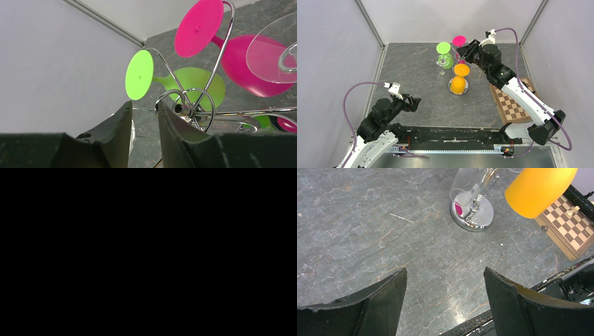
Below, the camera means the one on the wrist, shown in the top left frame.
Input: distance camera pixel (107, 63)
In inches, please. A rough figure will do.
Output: The camera is 33 inches from pixel (107, 63).
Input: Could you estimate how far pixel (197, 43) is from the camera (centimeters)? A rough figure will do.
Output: I'd say 18 centimeters.
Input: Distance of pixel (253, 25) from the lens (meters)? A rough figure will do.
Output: Estimated at 0.49 meters.
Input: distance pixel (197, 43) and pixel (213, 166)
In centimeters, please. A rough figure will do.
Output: Best guess: 16 centimeters.
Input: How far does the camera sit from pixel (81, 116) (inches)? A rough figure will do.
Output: Estimated at 29 inches.
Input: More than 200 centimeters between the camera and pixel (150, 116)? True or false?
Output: false
